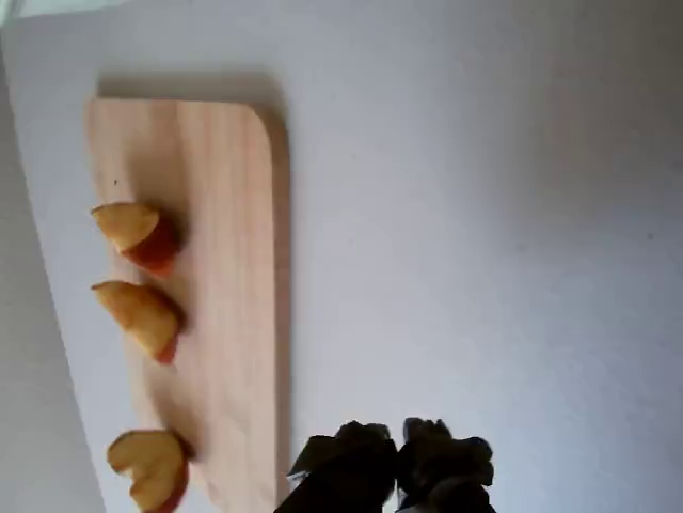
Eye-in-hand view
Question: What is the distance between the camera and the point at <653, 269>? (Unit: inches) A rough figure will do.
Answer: roughly 3 inches

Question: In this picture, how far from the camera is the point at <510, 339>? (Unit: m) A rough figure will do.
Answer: roughly 0.11 metres

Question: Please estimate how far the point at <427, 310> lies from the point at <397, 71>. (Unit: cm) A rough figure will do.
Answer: roughly 7 centimetres

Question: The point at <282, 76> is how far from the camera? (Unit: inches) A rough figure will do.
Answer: roughly 5 inches

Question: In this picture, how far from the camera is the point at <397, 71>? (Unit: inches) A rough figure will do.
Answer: roughly 4 inches

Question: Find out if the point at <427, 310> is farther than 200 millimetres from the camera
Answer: no

